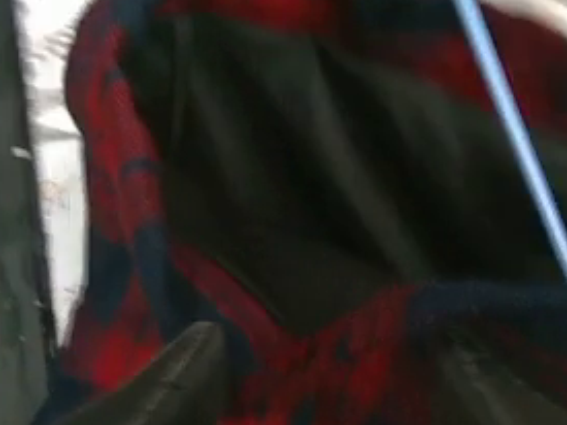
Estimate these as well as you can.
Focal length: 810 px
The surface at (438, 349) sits 13.2 centimetres from the camera.
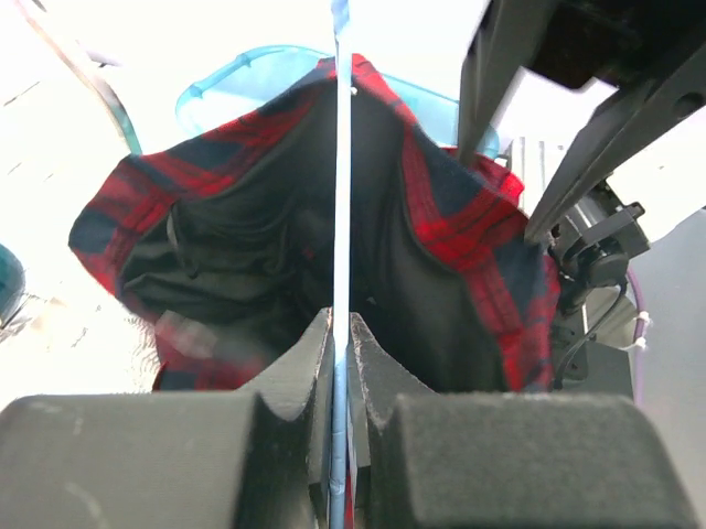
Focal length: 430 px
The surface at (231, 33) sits 63.5 centimetres from the camera.
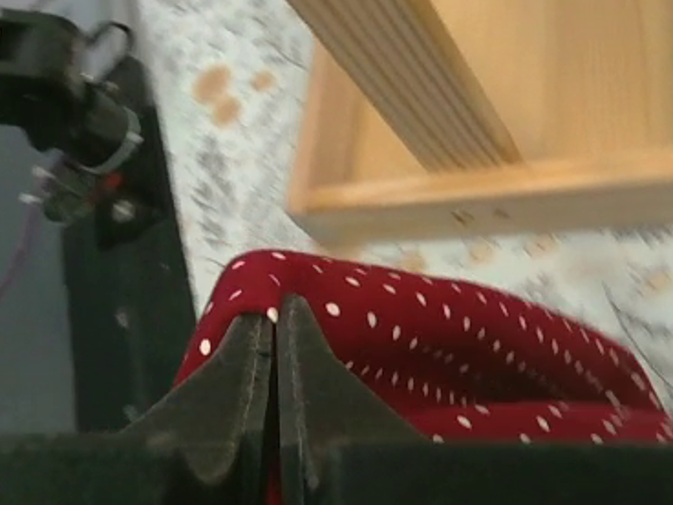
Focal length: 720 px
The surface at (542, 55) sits 45.0 centimetres from the camera.
